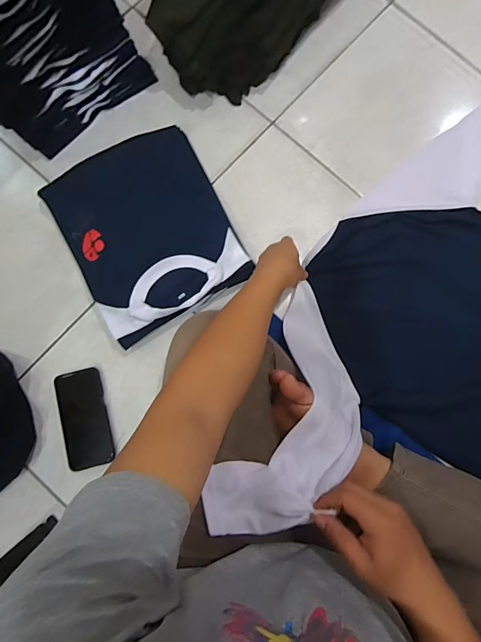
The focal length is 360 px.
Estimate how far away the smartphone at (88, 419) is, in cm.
63.8
